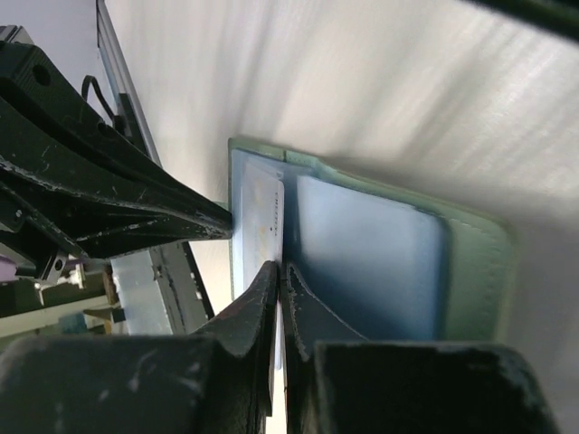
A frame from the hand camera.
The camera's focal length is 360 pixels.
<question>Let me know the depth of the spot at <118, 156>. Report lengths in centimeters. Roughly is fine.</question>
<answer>Roughly 16 cm from the viewpoint.</answer>
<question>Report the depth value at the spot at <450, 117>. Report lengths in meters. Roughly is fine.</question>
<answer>Roughly 0.09 m from the viewpoint.</answer>
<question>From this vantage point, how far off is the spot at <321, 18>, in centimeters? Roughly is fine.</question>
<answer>It's about 12 cm away.</answer>
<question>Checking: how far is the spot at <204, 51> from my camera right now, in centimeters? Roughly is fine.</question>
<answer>It's 22 cm away.</answer>
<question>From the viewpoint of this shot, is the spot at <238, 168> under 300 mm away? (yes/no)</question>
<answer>Yes</answer>
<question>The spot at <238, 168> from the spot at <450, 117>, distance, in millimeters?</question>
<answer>117 mm</answer>
